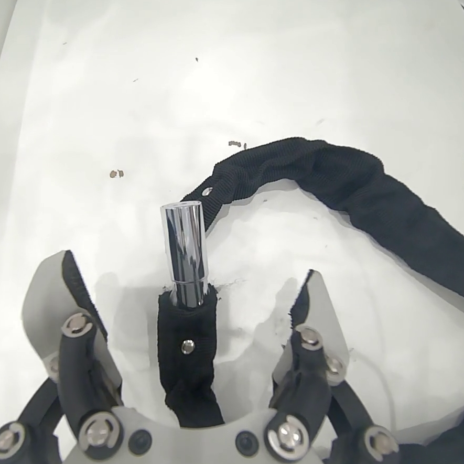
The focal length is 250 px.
the chrome cylinder length estimate (cm) ... 4.7
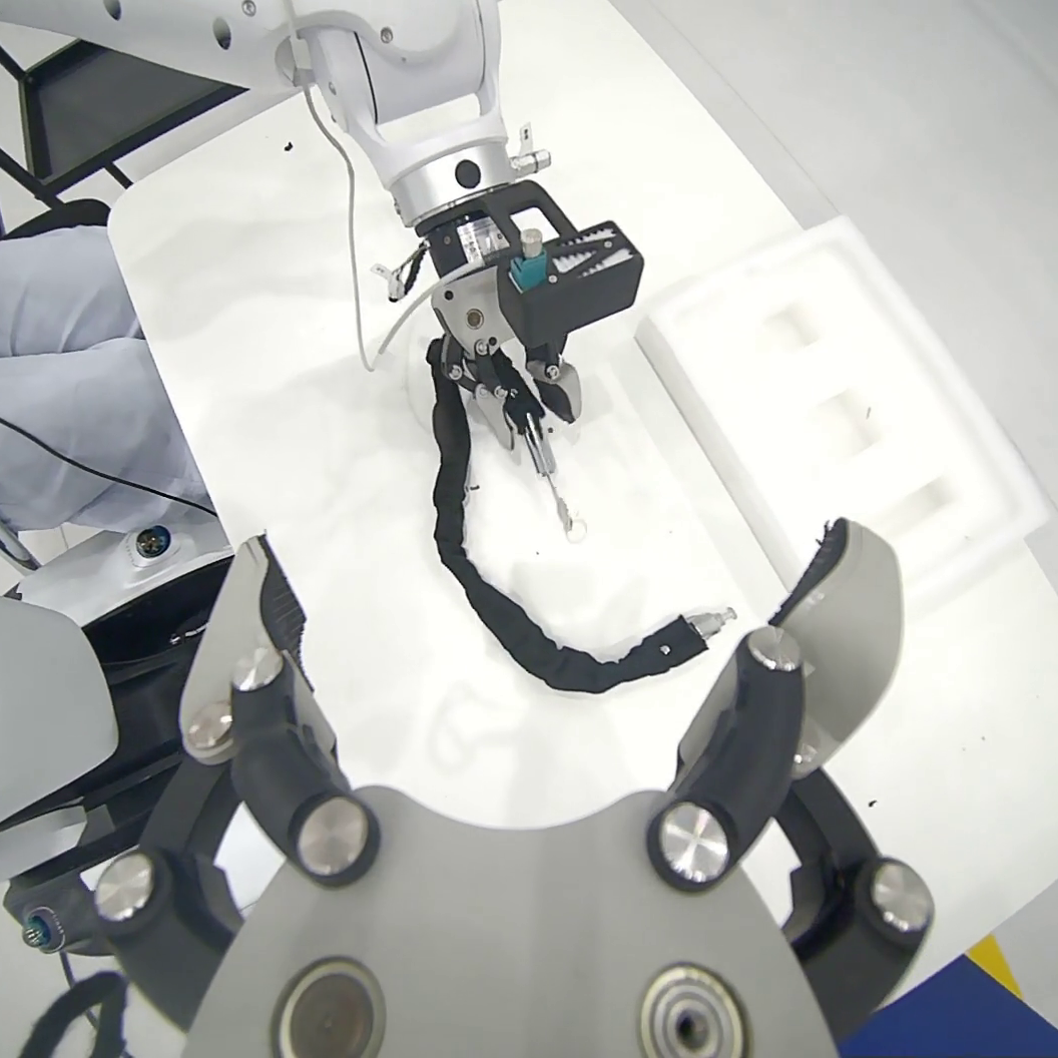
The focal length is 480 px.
the white foam tray length estimate (cm) ... 31.7
